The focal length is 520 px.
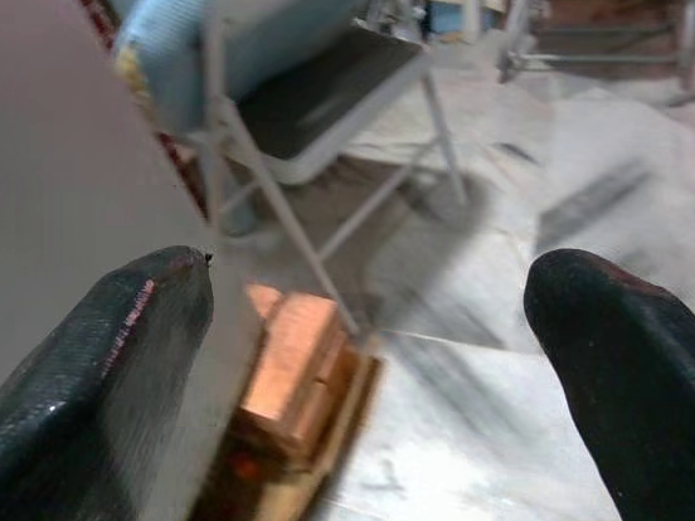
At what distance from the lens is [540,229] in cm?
103.2

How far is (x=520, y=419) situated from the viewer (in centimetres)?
80.6

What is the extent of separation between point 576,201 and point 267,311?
0.685 meters

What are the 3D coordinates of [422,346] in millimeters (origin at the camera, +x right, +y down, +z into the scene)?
(132, 152, 916)

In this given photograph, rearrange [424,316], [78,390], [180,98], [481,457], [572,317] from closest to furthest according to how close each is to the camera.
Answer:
[78,390], [572,317], [180,98], [481,457], [424,316]

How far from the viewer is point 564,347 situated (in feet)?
0.306

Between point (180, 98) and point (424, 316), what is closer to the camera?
point (180, 98)

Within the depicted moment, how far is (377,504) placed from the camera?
0.767m

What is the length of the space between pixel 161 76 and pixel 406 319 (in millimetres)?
589

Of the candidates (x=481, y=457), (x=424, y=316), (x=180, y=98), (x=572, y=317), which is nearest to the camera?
(x=572, y=317)

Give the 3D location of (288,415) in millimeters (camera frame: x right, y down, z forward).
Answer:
(-79, 208, 695)

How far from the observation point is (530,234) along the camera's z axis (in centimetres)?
102.9

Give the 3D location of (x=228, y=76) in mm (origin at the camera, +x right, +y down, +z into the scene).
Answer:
(-166, -256, 704)

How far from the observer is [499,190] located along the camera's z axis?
112.8 centimetres

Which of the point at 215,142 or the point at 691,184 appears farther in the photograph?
the point at 691,184

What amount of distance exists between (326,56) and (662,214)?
71.0 centimetres

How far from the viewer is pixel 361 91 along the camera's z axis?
2.640ft

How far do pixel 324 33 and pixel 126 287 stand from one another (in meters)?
0.858

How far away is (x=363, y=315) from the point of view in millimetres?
981

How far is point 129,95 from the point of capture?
0.464 m

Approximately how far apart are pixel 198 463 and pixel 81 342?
61.8 centimetres

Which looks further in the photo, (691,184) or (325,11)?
(691,184)

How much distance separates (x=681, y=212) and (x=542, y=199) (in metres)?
0.255
